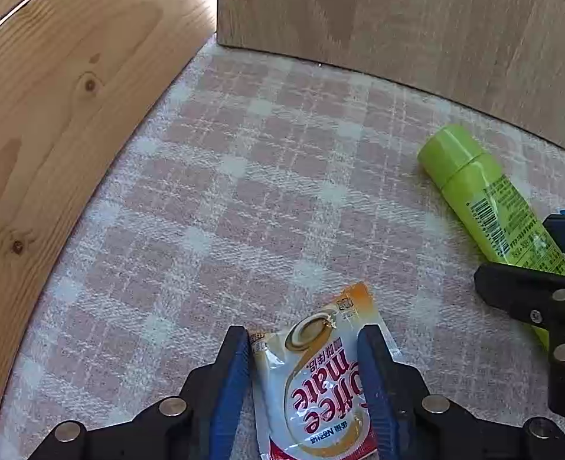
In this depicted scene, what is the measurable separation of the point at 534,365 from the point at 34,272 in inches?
8.22

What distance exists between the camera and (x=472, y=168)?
0.13 meters

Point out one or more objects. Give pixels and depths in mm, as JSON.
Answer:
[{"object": "sachet", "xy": [323, 394], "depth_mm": 109}]

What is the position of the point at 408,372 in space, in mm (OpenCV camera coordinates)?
(34, 39, 90)

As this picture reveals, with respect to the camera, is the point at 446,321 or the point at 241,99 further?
the point at 241,99

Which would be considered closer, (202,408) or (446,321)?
(202,408)

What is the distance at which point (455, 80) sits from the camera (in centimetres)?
17.3

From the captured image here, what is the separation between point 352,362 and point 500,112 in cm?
16.5

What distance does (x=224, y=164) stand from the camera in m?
0.16

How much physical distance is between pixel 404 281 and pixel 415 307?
0.01 meters

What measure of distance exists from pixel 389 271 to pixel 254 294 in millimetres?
53

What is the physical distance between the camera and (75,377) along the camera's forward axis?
11.4 centimetres

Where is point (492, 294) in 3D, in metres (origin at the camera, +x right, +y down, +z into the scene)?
(0.081, 0.024, 0.121)

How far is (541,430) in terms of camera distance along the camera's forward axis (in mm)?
59

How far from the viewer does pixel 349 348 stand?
115 millimetres

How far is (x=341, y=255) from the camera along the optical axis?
13.9cm

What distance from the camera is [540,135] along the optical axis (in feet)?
0.57

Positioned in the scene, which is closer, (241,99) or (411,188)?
(411,188)
